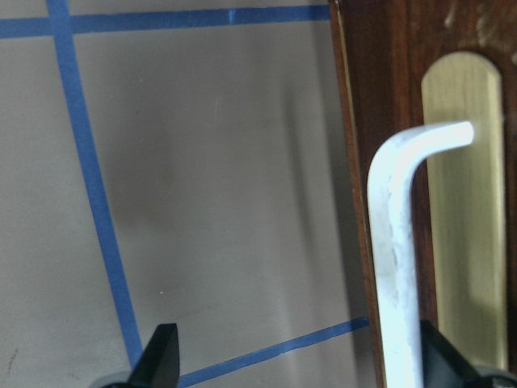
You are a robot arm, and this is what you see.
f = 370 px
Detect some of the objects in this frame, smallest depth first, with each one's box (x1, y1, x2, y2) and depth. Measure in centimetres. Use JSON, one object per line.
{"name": "brown wooden door", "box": [330, 0, 517, 386], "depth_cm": 19.7}
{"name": "blue tape", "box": [0, 18, 52, 39], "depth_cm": 21.1}
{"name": "blue tape", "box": [47, 0, 142, 366], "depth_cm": 21.5}
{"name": "blue tape", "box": [72, 6, 330, 34], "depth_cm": 24.5}
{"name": "blue tape", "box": [178, 318, 368, 388], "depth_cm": 29.8}

